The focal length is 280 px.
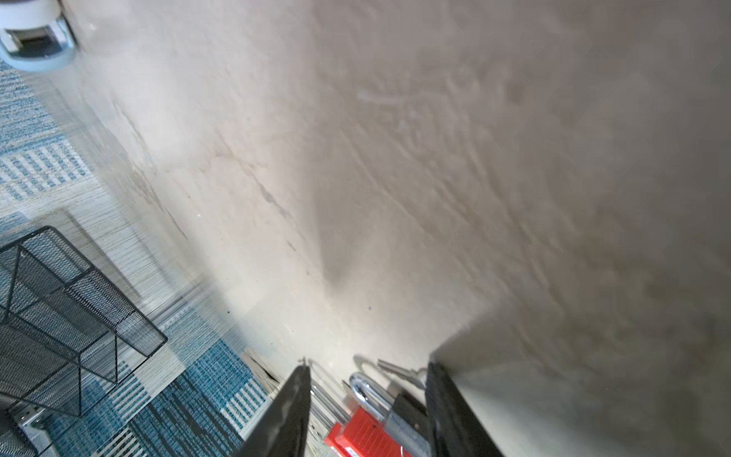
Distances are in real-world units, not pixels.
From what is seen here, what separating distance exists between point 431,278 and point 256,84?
0.064 meters

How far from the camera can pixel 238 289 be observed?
228 mm

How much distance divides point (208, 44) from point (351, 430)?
7.78 inches

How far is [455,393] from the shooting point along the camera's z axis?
7.8 cm

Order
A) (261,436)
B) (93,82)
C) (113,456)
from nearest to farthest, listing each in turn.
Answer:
(261,436) → (93,82) → (113,456)

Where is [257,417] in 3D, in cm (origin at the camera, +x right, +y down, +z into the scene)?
(-26.8, 43.8, 70.6)

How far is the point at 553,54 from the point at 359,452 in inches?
8.06

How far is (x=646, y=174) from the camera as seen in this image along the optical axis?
3.4 cm

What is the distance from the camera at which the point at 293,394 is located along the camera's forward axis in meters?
0.079

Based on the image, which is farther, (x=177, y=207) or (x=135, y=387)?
(x=135, y=387)

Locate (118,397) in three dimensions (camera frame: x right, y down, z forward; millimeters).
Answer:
(-597, 381, 691)

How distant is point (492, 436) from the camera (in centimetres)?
9.7

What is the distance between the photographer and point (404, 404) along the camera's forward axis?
0.121 metres

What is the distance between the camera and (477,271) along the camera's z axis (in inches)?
2.37

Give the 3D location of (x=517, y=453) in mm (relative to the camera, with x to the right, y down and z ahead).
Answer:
(50, 70, 93)

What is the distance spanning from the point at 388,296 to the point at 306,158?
0.046 meters

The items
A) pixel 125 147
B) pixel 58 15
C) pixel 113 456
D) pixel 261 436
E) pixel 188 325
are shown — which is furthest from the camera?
pixel 188 325

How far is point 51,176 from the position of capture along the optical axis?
1.495 ft

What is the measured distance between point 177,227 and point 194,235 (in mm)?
42

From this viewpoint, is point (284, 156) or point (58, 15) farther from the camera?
point (58, 15)

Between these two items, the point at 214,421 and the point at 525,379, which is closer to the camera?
the point at 525,379

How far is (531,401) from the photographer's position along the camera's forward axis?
0.239 feet

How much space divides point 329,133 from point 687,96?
0.185 feet
